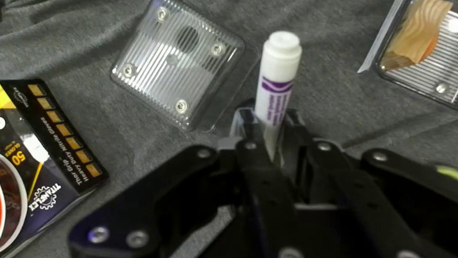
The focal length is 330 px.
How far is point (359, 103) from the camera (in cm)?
30.5
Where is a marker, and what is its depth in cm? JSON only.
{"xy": [282, 47], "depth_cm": 12.6}
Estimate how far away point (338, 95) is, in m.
0.308
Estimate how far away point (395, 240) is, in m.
0.074
